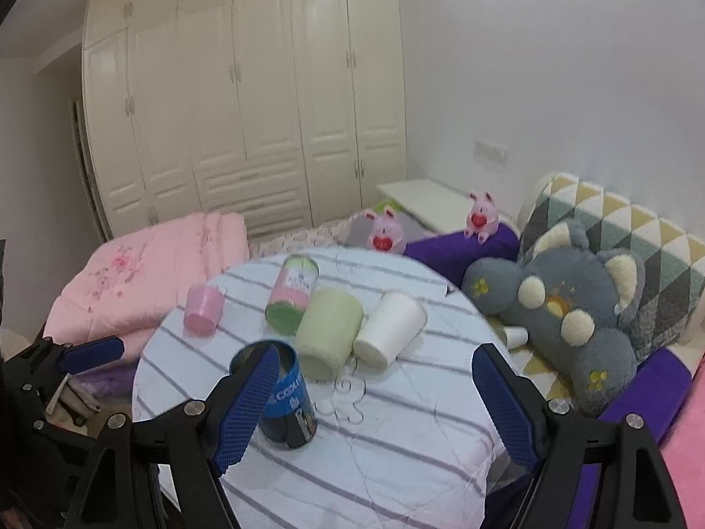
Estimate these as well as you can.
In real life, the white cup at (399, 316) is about 10.1 cm long.
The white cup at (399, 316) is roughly 5.9 cm across.
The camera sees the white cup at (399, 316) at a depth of 36.5 cm.
